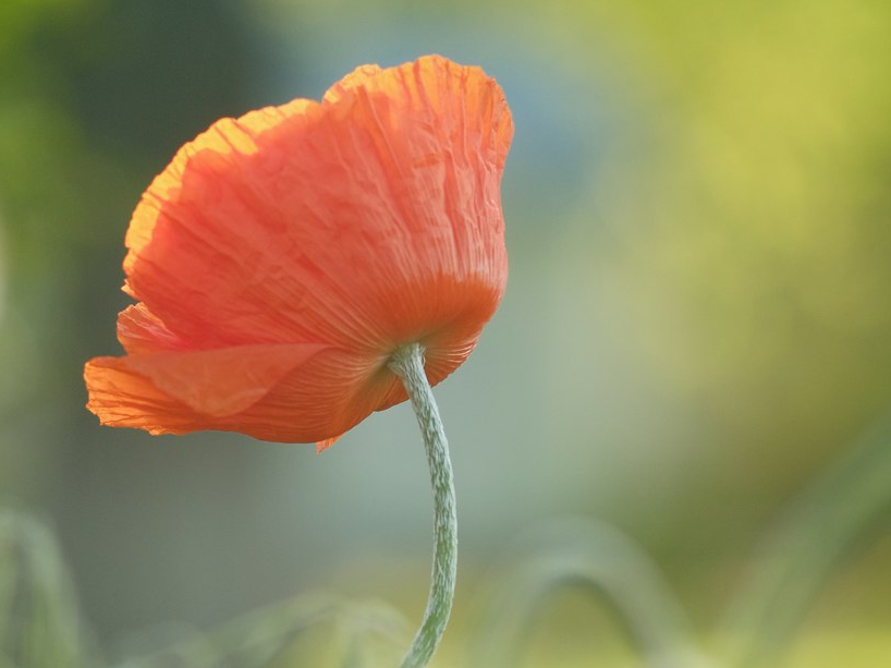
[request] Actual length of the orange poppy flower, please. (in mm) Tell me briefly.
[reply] That's around 70 mm.
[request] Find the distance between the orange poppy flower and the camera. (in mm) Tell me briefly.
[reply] That's 320 mm.
